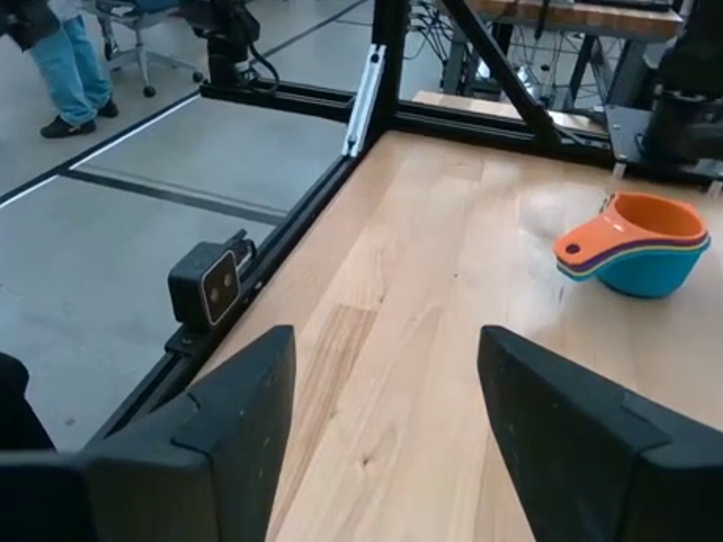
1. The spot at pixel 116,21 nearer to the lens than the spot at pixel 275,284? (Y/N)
N
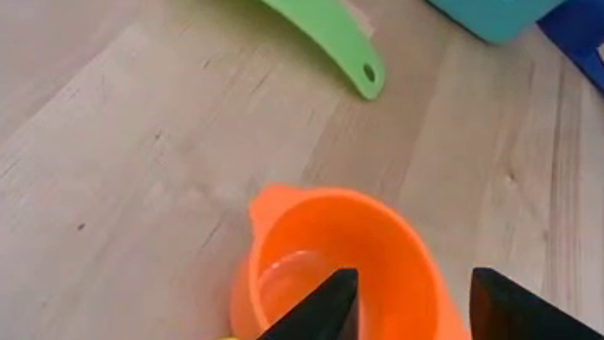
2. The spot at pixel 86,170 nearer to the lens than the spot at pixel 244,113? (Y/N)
Y
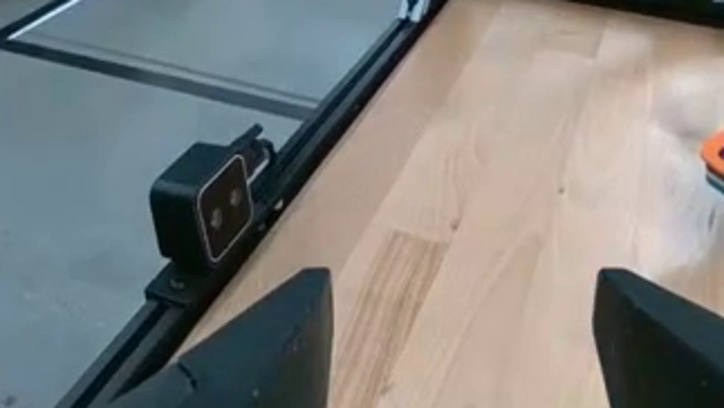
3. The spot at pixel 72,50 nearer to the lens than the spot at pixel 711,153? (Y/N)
N
